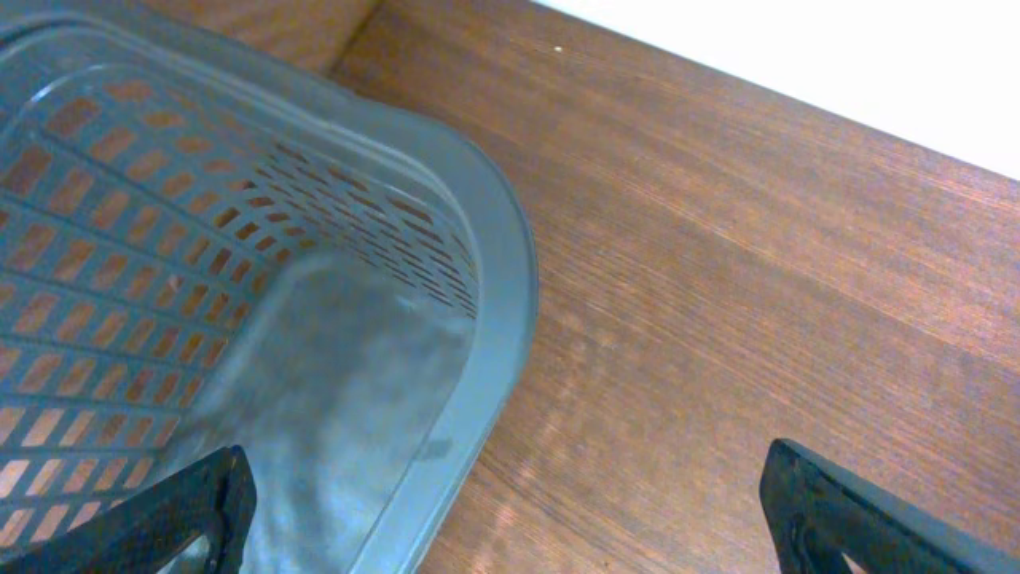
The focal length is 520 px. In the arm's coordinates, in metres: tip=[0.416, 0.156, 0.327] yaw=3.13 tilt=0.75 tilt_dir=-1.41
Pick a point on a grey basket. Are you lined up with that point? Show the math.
Grey basket: at (200, 168)
Where the gripper would land, going straight down: (576, 447)
Error right in the picture ~ -0.241 m
Error up in the picture ~ 0.179 m
Picture right, in the arm's axes = (cos(yaw), sin(yaw)) = (cos(3.13), sin(3.13)) = (-1.000, 0.012)
Picture up, in the arm's axes = (-sin(yaw), cos(yaw)) = (-0.012, -1.000)
Move = error right * picture right + error up * picture up = -0.241 * (-1.000, 0.012) + 0.179 * (-0.012, -1.000) = (0.239, -0.182) m
Target = tip + move = (0.416, 0.156) + (0.239, -0.182) = (0.655, -0.026) m
Distance to move = sqrt(0.239**2 + (-0.182)**2) = 0.300 m
Lined up (within 0.02 m)? 0.300 >= 0.02, so no
